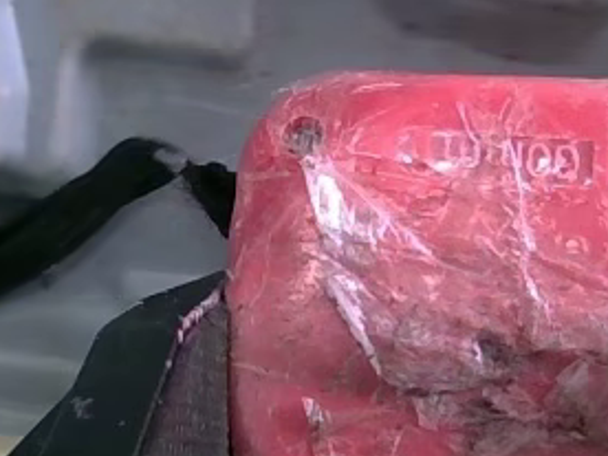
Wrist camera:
Can you tell how far the surface at 459,452 is from the camera, in centimeters?
8.2 centimeters
Give the depth of the tape measure near 501,357 relative to the camera. In centimeters, please.
8.2 centimeters
What's the range from the camera to the surface at 285,404, in centimeters?
8.5 centimeters
What's the distance from my viewpoint to the surface at 294,31, in centimeters?
11.9 centimeters
